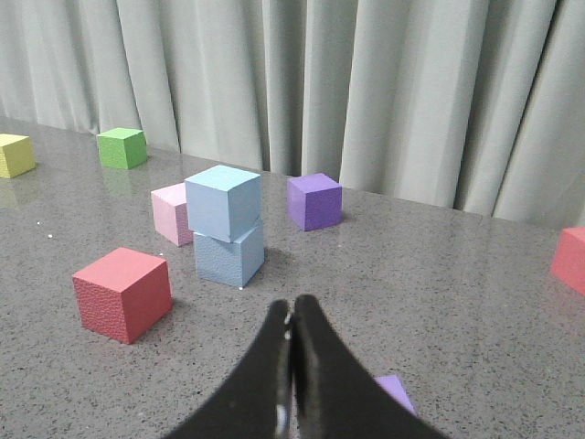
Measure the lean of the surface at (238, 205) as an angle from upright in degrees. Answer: About 2°
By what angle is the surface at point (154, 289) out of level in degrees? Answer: About 89°
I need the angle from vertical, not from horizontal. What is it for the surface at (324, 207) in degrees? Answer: About 1°
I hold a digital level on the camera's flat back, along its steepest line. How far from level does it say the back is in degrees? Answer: About 63°
